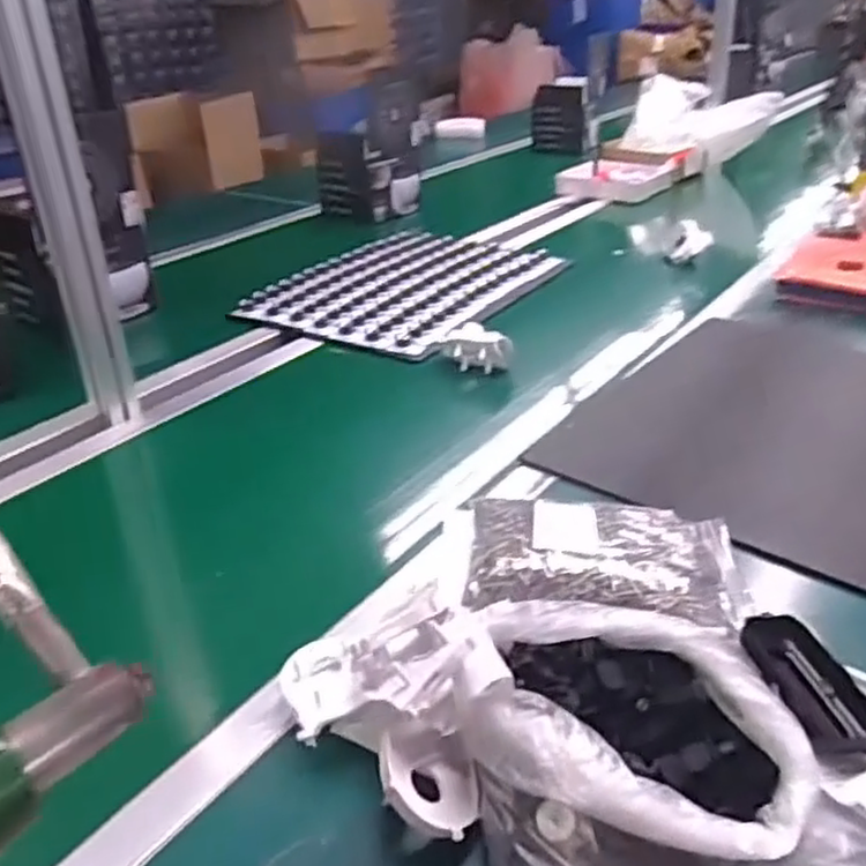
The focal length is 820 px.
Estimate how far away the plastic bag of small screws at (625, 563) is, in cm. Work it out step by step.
Edge pixels: (469, 559), (744, 580)
Physical size ≈ 22.7 cm
Size in the image = √((744 - 469)² + (580 - 559)²) = 276 px
Distance from the camera = focal length × physical size / size in the image = 820 × 22.7 / 276 = 67.4 cm
